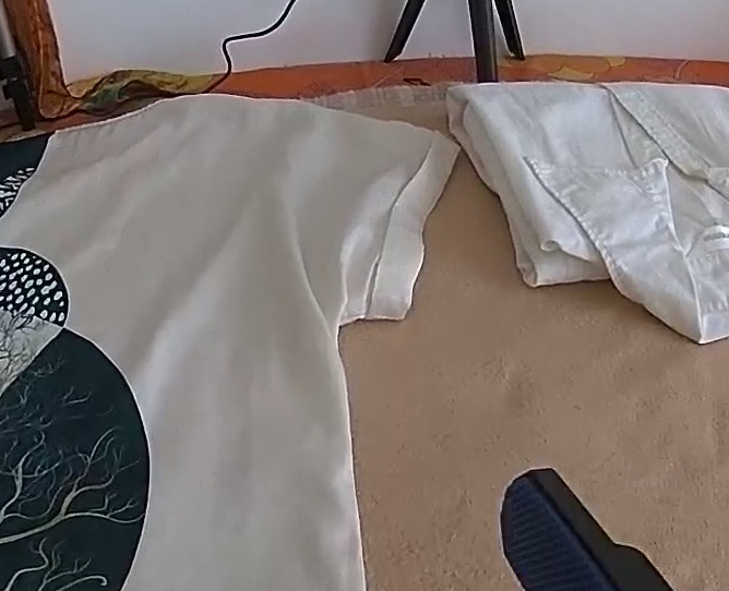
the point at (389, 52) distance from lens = 59.3 centimetres.
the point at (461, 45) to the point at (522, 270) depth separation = 23.9 centimetres.
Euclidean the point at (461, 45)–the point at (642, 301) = 36.3 centimetres.
